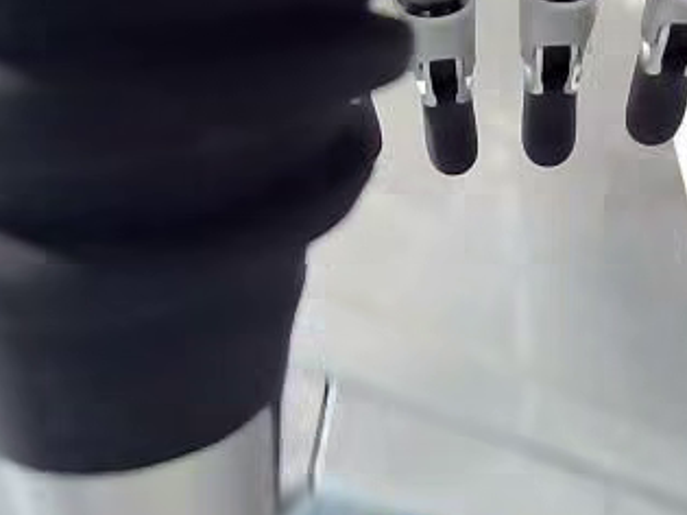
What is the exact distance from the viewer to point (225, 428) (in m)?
0.085

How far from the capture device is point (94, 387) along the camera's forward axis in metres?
0.074

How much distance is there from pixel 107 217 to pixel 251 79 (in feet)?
0.057

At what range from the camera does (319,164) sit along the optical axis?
6.9 centimetres

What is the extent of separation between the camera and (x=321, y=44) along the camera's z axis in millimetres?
61

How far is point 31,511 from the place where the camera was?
0.089m

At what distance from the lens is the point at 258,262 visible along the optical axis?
71 millimetres

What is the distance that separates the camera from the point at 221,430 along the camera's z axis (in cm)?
8.4

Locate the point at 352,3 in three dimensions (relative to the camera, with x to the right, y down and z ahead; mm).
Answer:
(1, -23, 62)

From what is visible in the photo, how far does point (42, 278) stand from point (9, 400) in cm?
1.9

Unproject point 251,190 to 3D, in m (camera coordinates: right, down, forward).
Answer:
(-0.008, -0.006, 0.066)

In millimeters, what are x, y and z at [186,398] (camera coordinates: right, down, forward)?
(-17, 15, 78)

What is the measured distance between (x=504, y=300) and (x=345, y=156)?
0.193 metres

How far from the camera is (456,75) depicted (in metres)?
0.169

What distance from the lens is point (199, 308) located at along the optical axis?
0.234ft

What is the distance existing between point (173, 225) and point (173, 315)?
0.034ft

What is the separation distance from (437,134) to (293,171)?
0.121 meters

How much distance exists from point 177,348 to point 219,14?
0.034 m
